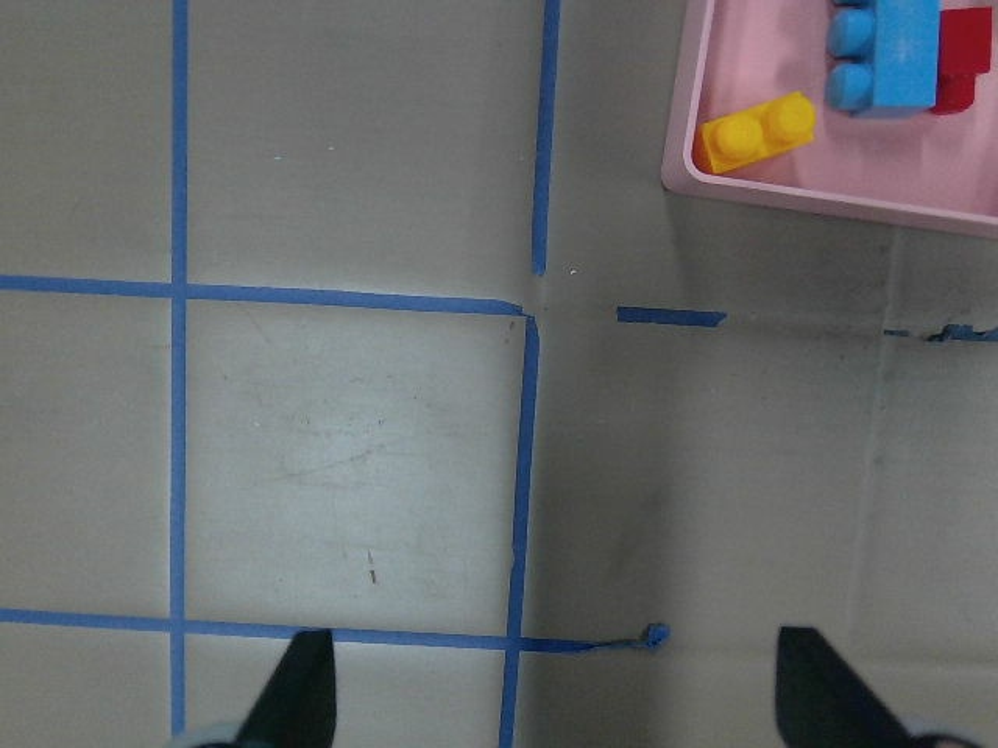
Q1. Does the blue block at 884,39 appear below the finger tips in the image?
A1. no

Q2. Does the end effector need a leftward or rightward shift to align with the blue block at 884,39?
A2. right

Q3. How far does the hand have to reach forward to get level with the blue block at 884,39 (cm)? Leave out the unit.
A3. 30.3

